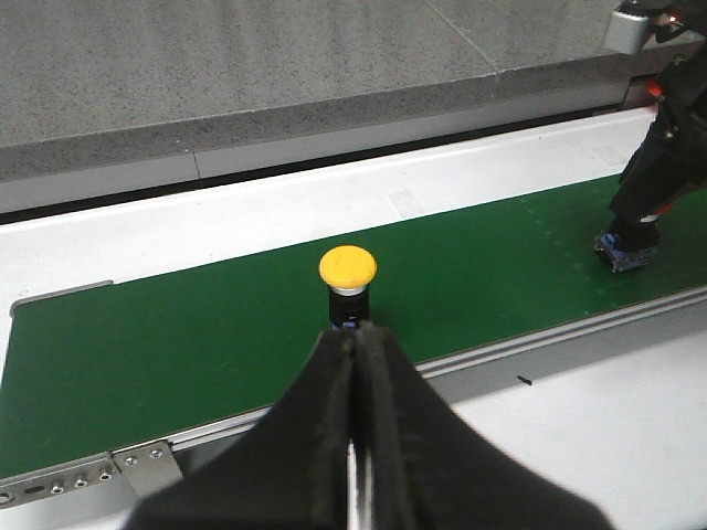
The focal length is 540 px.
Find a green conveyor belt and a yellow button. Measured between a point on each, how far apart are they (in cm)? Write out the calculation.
Green conveyor belt: pixel (116, 367), depth ≈ 39.0 cm
Yellow button: pixel (347, 267), depth ≈ 33.9 cm
Gap across the image ≈ 18.1 cm
Depth gap = 39.0 − 33.9 = 5.1 cm
Distance = √(gap across the image² + depth gap²) = √(18.1² + 5.1²) = 18.8 cm
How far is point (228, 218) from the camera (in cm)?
60.7
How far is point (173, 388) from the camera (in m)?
0.377
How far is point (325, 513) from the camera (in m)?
0.058
